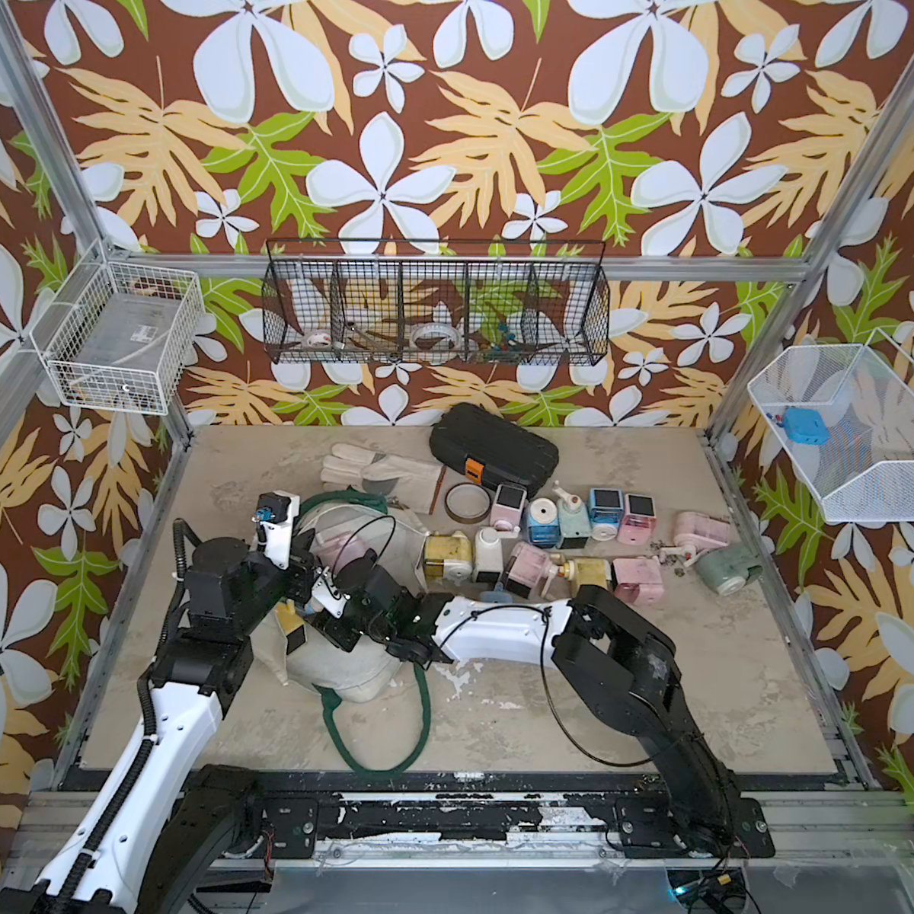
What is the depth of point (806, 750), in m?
0.832
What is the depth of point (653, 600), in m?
0.956
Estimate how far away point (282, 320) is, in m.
1.013
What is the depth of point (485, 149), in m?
0.822
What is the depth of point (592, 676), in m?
0.517
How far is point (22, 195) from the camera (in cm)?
77.3
